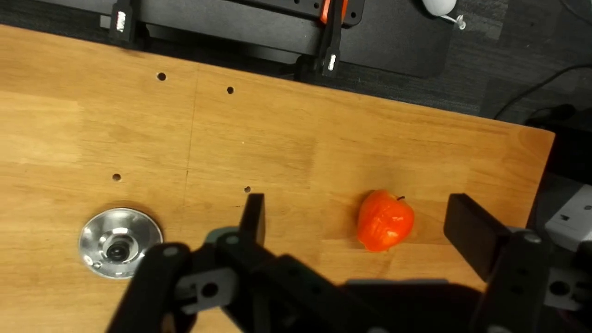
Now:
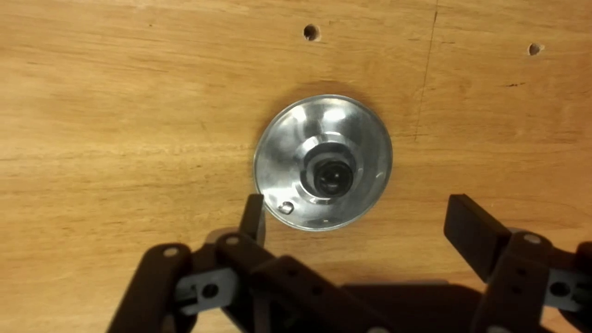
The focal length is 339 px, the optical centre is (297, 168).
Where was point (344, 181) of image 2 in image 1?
[124, 254]
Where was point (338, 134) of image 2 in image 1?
[127, 229]
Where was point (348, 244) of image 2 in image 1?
hidden
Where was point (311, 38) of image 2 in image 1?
[117, 180]
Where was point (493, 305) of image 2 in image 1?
on the gripper
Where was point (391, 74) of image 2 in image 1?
[163, 198]
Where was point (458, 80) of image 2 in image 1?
[203, 203]
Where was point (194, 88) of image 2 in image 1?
[48, 201]
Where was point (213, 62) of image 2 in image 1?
[59, 189]
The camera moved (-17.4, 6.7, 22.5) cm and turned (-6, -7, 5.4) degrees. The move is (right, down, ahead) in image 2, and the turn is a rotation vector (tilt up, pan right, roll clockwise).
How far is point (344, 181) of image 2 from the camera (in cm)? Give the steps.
Match in image 1: (124, 254)
Lens distortion: small
Without the rotation = (124, 254) rotated by (6, 7, -5.4) degrees = (183, 227)
Shift in x = 183 - 344 = -161 px
Pixels from centre = 183 - 297 = -114 px
Depth = (focal length * move right - pixels from centre * move ahead) / shift = (339 * (-17.4) - (-114) * 22.5) / (-161) = (-5898.6 - (-2565)) / (-161) = -3333.6 / (-161) = 20.7 cm
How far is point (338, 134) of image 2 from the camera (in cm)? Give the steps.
Match in image 1: (127, 229)
Lens distortion: small
Without the rotation = (127, 229) rotated by (6, 7, -5.4) degrees = (182, 204)
Shift in x = 182 - 338 = -156 px
Pixels from centre = 182 - 297 = -115 px
Depth = (focal length * move right - pixels from centre * move ahead) / shift = (339 * (-17.4) - (-115) * 22.5) / (-156) = (-5898.6 - (-2587.5)) / (-156) = -3311.1 / (-156) = 21.2 cm
